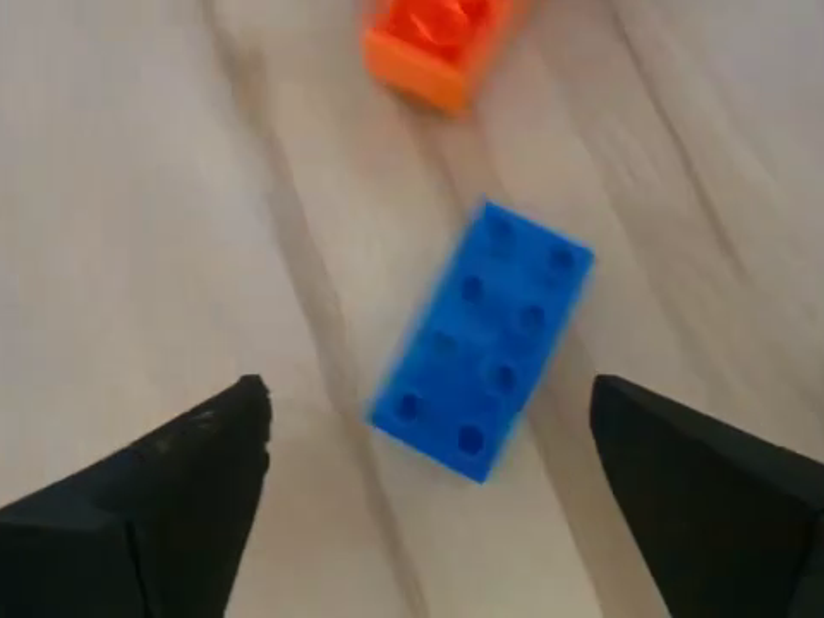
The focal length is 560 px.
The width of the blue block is 3cm.
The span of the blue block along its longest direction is 6cm.
